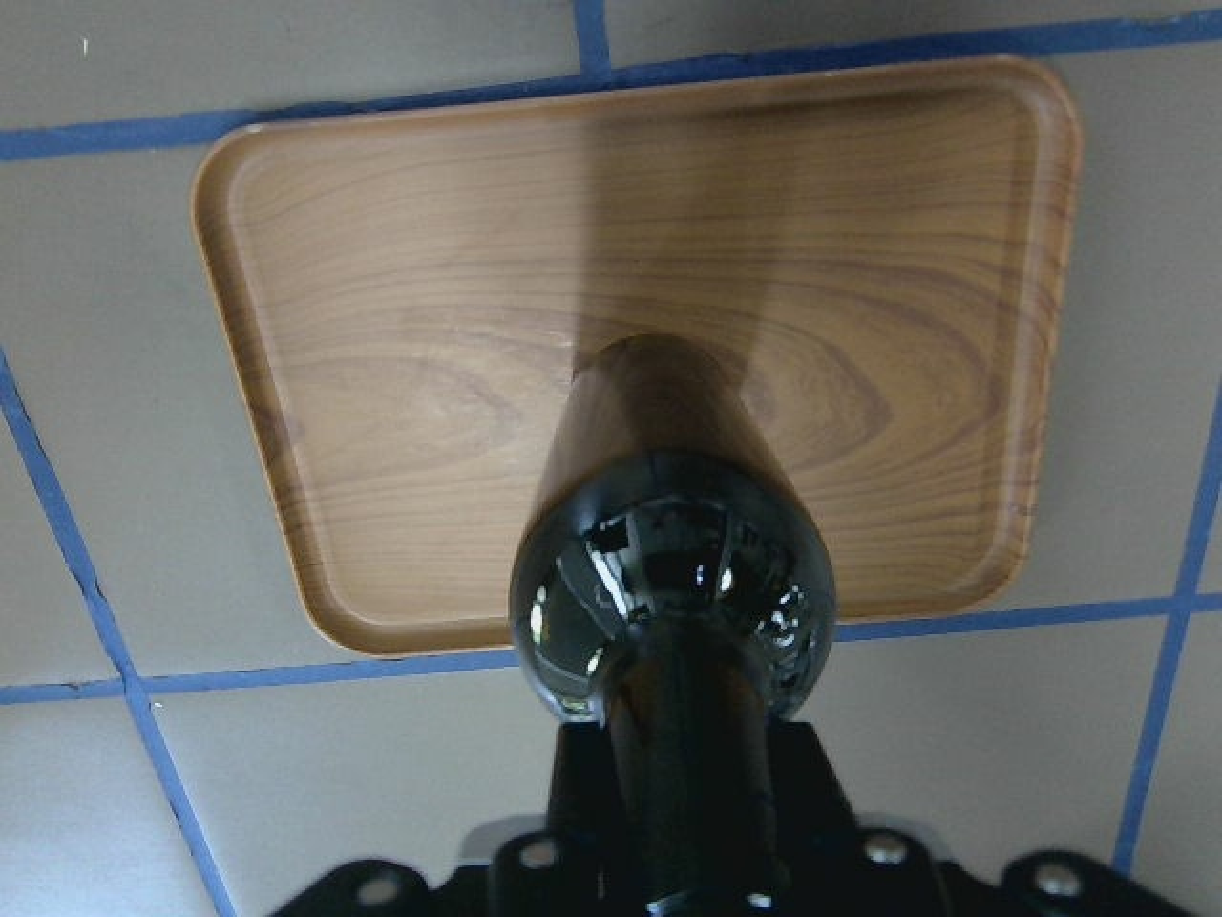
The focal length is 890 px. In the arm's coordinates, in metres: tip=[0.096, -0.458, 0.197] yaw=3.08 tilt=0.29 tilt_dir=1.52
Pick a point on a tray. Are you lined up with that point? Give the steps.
Tray: pixel (850, 234)
Where the gripper would land: (646, 396)
Gap right in the image ≈ 0.075 m
Gap up in the image ≈ 0.063 m
Image right, in the arm's axes = (cos(yaw), sin(yaw)) = (cos(3.08), sin(3.08)) = (-0.998, 0.062)
Image up, in the arm's axes = (-sin(yaw), cos(yaw)) = (-0.062, -0.998)
Move = gap right · image right + gap up · image up = 0.075 · (-0.998, 0.062) + 0.063 · (-0.062, -0.998) = (-0.079, -0.058) m
Target = tip + move = (0.096, -0.458) + (-0.079, -0.058) = (0.017, -0.516) m
Length of the move = √((-0.079)² + (-0.058)²) = 0.098 m
Lined up (within 0.02 m)? 0.098 ≥ 0.02, so no
